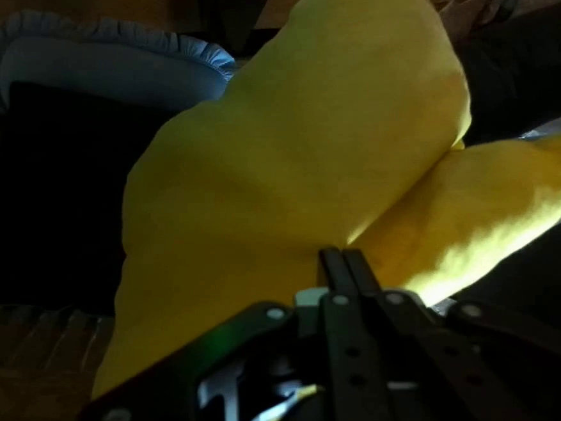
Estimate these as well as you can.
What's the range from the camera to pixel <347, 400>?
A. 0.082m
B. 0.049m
A. 0.082m
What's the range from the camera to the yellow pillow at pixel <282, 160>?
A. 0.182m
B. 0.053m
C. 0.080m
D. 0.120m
A. 0.182m
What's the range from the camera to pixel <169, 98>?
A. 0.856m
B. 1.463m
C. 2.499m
A. 0.856m
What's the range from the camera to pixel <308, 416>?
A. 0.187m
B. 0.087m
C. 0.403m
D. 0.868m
B. 0.087m
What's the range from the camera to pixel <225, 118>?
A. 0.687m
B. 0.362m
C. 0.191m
C. 0.191m
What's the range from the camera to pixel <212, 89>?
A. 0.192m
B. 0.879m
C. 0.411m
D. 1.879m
B. 0.879m
